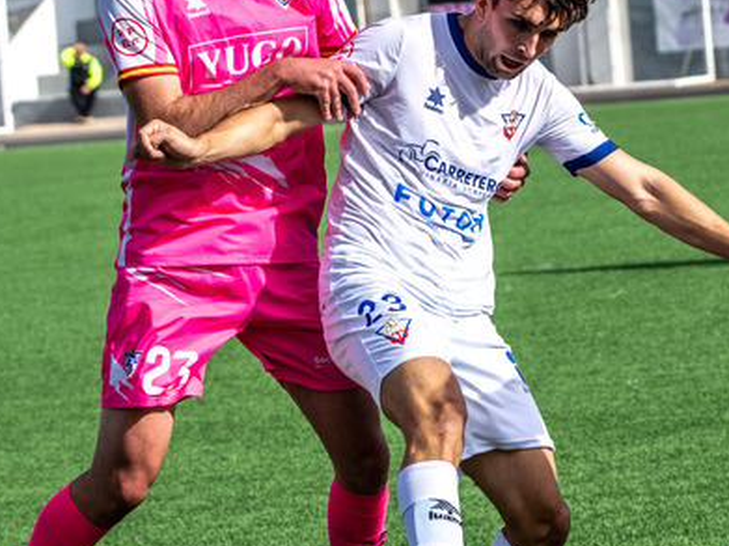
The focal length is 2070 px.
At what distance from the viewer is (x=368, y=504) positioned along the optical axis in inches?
197

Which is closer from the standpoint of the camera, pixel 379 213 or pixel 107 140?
pixel 379 213

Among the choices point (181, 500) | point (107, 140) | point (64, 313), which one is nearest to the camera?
point (181, 500)

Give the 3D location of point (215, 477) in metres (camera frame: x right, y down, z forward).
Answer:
(-0.56, 0.77, 7.74)

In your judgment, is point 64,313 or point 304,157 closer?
point 304,157

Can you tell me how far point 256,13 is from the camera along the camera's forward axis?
503 cm

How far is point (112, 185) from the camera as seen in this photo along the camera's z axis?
921 inches

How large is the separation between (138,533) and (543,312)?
4685 millimetres

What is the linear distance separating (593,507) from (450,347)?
2245mm

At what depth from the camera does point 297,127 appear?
465 cm

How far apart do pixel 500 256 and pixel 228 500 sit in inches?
269

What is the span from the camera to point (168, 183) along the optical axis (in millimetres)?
4941

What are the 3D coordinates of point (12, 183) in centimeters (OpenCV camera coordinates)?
(-416, -106, 2453)

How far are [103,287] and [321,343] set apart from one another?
9.29 meters

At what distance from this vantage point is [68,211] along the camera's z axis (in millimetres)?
20201

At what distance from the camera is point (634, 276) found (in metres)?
12.3

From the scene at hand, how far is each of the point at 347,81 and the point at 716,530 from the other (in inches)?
92.1

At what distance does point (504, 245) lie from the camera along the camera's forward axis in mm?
14599

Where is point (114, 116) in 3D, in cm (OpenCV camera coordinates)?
(-513, -322, 4267)

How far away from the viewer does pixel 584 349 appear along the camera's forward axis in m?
9.84

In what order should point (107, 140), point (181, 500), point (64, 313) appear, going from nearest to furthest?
point (181, 500) < point (64, 313) < point (107, 140)

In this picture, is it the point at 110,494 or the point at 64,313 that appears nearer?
the point at 110,494

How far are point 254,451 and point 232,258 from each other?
3.36 metres
